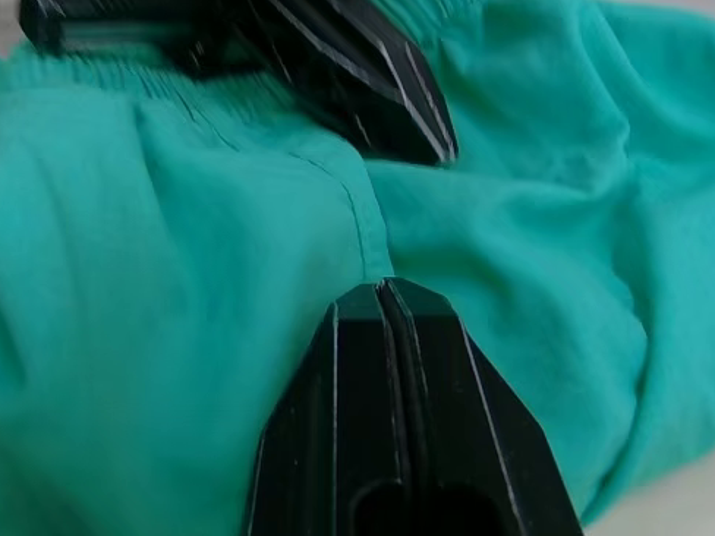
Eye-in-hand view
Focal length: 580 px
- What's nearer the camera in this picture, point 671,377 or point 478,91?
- Point 671,377 is closer.
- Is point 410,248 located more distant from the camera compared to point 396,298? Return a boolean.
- True
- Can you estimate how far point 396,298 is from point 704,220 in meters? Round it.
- Straight line: 0.09 m.
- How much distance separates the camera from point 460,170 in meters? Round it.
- About 0.15 m from the camera.
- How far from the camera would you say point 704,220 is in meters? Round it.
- Depth: 0.13 m.
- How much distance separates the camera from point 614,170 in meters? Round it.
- 0.14 m, roughly.
